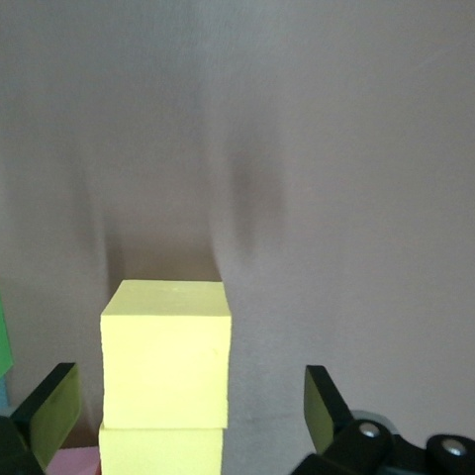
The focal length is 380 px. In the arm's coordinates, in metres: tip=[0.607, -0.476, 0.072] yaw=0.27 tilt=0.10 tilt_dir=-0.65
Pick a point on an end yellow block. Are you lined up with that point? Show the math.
End yellow block: pixel (165, 365)
Going straight down, the gripper lands at: (191, 385)
Offset right in the image ≈ -0.011 m
Offset up in the image ≈ 0.009 m
Image right, in the arm's axes = (cos(yaw), sin(yaw)) = (cos(0.27), sin(0.27)) = (0.964, 0.267)
Image up, in the arm's axes = (-sin(yaw), cos(yaw)) = (-0.267, 0.964)
Move = offset right × image right + offset up × image up = -0.011 × (0.964, 0.267) + 0.009 × (-0.267, 0.964) = (-0.013, 0.006) m
Target = tip + move = (0.607, -0.476) + (-0.013, 0.006) = (0.594, -0.470) m
Length of the move = √((-0.013)² + 0.006²) = 0.014 m
Lined up (within 0.02 m)? 0.014 < 0.02, so yes
